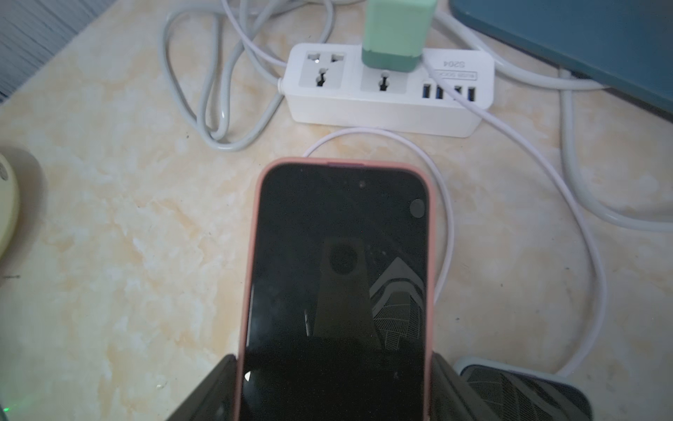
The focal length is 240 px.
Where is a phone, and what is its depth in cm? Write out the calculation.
Pixel: (305, 303)
Endpoints: (245, 287), (433, 296)
Size in pixels = √((433 − 245)² + (296 − 287)²) = 188 px
Actual size ≈ 6.9 cm
Depth = focal length × actual size ÷ size in pixels = 240 × 6.9 ÷ 188 = 8.8 cm
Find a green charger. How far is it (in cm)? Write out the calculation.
Pixel: (398, 21)
Endpoints: (365, 30), (426, 36)
Size in pixels = √((426 − 365)² + (36 − 30)²) = 61 px
Actual size ≈ 4.0 cm
Depth = focal length × actual size ÷ size in pixels = 240 × 4.0 ÷ 61 = 15.7 cm
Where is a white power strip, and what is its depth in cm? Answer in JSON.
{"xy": [337, 92], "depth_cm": 18.3}
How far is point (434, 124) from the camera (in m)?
0.187
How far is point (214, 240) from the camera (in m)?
0.201
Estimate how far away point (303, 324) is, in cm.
8.6
